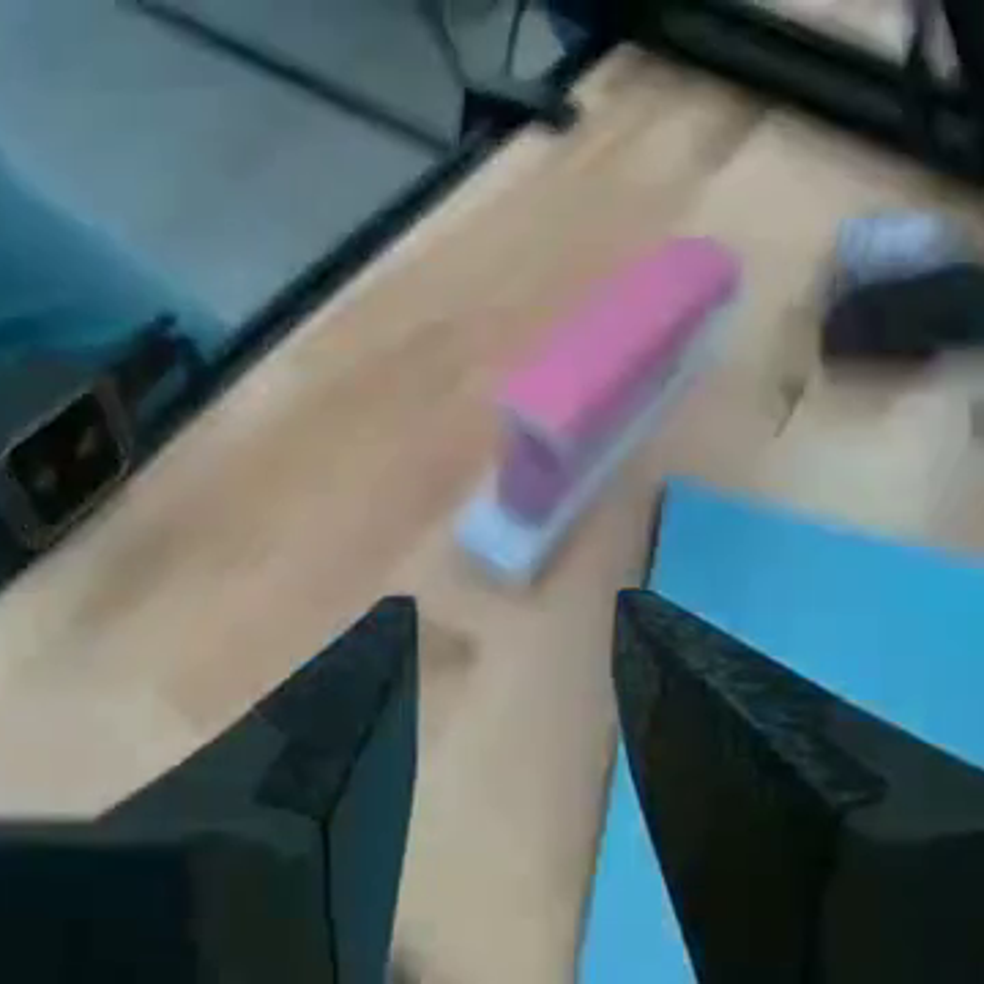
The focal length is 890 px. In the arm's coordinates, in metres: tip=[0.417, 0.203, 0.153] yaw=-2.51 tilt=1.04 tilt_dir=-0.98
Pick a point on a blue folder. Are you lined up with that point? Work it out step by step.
Blue folder: pixel (949, 640)
Spot straight below the gripper: (436, 939)
Error right in the image ≈ 0.177 m
Error up in the image ≈ 0.098 m
Image right, in the arm's axes = (cos(yaw), sin(yaw)) = (cos(-2.51), sin(-2.51)) = (-0.807, -0.590)
Image up, in the arm's axes = (-sin(yaw), cos(yaw)) = (0.590, -0.807)
Move = error right · image right + error up · image up = 0.177 · (-0.807, -0.590) + 0.098 · (0.590, -0.807) = (-0.085, -0.184) m
New position = tip + move = (0.417, 0.203) + (-0.085, -0.184) = (0.332, 0.019) m
Length of the move = √((-0.085)² + (-0.184)²) = 0.203 m
Lined up (within 0.02 m)? 0.203 ≥ 0.02, so no
